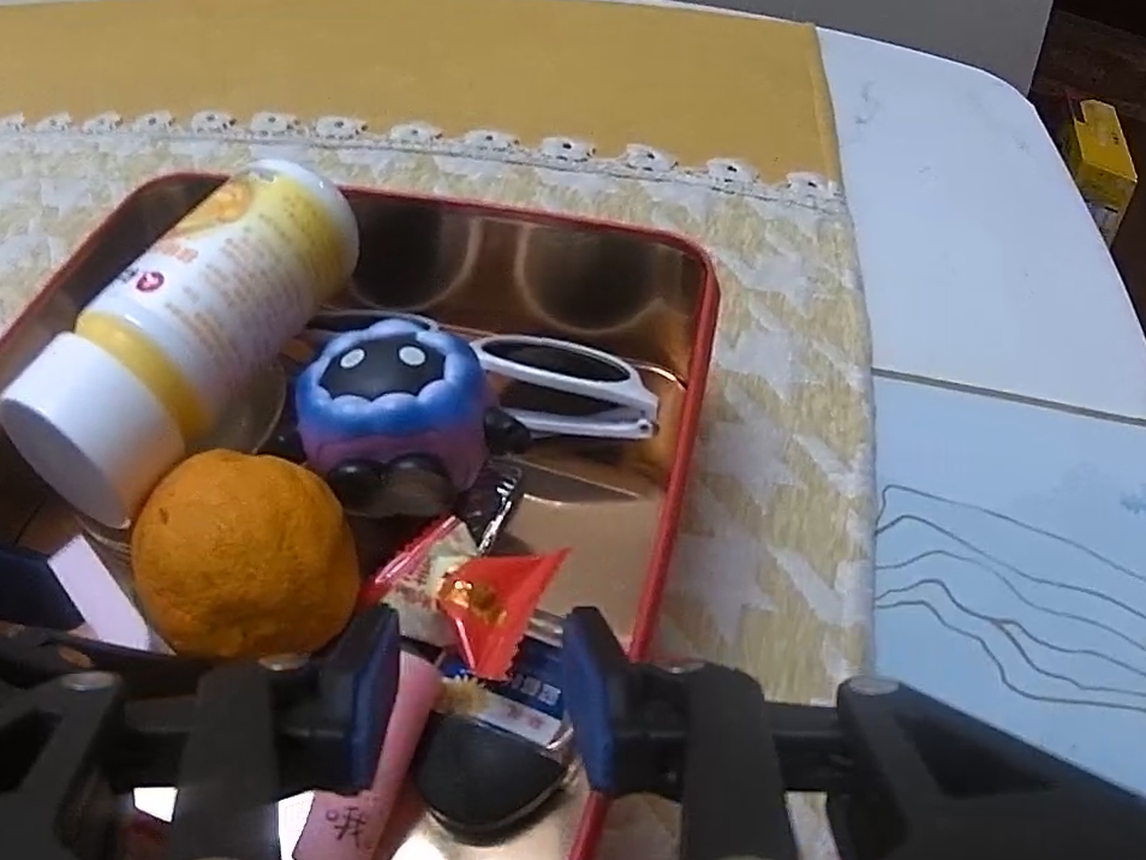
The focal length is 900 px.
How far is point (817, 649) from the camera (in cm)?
21.9
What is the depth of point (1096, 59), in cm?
195.9
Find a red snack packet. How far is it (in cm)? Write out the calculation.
Position in the image: (493, 597)
Opposite edges: (445, 577), (530, 617)
Size in the image = √((530 − 445)² + (617 − 577)²) = 94 px
Physical size ≈ 2.0 cm
Depth = focal length × physical size / size in the image = 900 × 2.0 / 94 = 19.1 cm
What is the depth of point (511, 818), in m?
0.182
